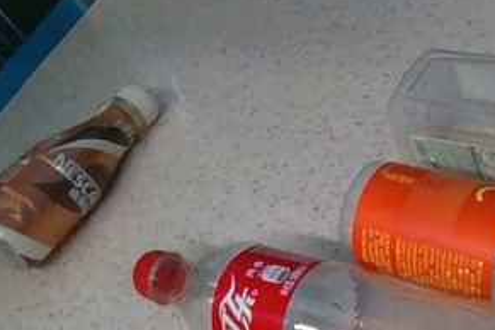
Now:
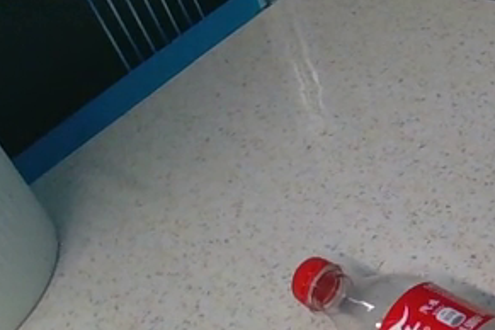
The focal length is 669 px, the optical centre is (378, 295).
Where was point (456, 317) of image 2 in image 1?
[281, 272]
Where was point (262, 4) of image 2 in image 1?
[84, 9]
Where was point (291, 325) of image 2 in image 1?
[154, 325]
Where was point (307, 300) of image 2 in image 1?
[151, 295]
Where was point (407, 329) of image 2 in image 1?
[237, 297]
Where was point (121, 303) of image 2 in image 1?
out of view
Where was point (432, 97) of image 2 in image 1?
[257, 60]
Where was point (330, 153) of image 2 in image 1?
[167, 143]
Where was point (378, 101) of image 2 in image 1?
[205, 78]
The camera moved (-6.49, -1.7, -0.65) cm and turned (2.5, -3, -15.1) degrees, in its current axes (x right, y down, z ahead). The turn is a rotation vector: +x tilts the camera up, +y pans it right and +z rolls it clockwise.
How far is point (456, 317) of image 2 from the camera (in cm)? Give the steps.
Same point in image 1: (281, 272)
Lens distortion: small
Without the rotation = (281, 272) rotated by (-2.5, 3, 15.1) degrees = (322, 281)
Parallax in x = 322 - 456 = -134 px
Pixels from centre = 322 - 378 = -56 px
Depth = (focal length * move right - pixels from centre * move ahead) / parallax = (669 * (-6.49) - (-56) * (-0.65)) / (-134) = (-4341.81 - 36.4) / (-134) = -4378.21 / (-134) = 32.7 cm
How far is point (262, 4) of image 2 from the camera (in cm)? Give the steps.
Same point in image 1: (84, 9)
Lens distortion: small
Without the rotation = (84, 9) rotated by (-2.5, 3, 15.1) degrees = (207, -12)
Parallax in x = 207 - 262 = -55 px
Pixels from centre = 207 - 378 = -171 px
Depth = (focal length * move right - pixels from centre * move ahead) / parallax = (669 * (-6.49) - (-171) * (-0.65)) / (-55) = (-4341.81 - 111.15) / (-55) = -4452.96 / (-55) = 81.0 cm
